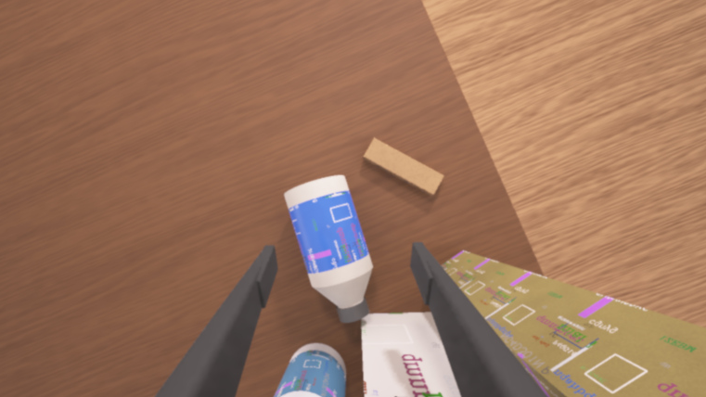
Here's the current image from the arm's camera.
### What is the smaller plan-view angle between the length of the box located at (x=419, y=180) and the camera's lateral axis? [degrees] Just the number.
30

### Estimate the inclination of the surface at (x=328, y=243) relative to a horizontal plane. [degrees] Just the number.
1

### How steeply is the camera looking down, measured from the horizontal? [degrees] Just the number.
86

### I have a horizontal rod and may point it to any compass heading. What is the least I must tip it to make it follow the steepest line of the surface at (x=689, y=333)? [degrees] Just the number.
90

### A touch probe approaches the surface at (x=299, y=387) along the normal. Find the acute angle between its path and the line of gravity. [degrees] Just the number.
90

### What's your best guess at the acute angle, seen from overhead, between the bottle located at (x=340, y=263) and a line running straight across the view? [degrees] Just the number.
73

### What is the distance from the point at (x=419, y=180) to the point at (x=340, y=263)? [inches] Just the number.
5

